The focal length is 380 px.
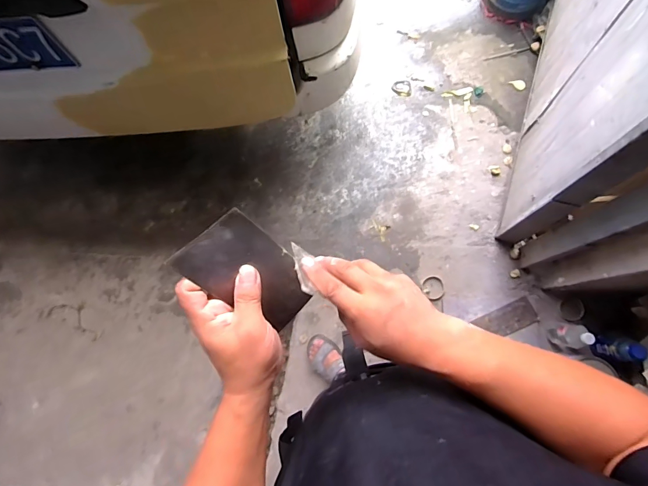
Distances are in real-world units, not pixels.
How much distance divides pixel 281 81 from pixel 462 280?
34.67 inches

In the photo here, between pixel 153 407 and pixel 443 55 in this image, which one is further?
pixel 443 55

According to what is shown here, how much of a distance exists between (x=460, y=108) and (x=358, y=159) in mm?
525

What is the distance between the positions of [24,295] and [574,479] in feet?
6.003

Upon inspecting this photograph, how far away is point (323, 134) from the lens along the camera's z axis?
5.325ft

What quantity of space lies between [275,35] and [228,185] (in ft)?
2.095

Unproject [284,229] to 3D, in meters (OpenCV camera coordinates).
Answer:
(-0.141, -0.050, 1.420)

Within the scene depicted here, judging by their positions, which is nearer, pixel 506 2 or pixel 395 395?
pixel 395 395

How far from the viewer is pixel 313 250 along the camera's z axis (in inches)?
54.03

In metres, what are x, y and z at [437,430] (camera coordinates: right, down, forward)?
(0.091, 0.149, 0.299)

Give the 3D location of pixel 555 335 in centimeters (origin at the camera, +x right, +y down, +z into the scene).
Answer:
(77.7, 31.1, 123.5)

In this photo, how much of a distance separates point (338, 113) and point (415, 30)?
591 millimetres

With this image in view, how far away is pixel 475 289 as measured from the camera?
131.7 cm

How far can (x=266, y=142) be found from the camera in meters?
1.686

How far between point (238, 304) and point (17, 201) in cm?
170.2

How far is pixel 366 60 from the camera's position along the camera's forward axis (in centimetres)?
173.8

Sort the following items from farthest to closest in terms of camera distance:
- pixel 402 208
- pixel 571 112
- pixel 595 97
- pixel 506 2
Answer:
pixel 506 2 > pixel 402 208 > pixel 571 112 > pixel 595 97

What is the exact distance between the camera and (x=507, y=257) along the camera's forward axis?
53.58 inches

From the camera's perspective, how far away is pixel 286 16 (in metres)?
0.910

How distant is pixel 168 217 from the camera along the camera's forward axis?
4.984 ft

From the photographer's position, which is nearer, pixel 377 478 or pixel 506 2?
pixel 377 478

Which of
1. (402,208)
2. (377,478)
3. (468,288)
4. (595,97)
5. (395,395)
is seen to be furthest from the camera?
(402,208)

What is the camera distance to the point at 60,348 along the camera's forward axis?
4.896 feet
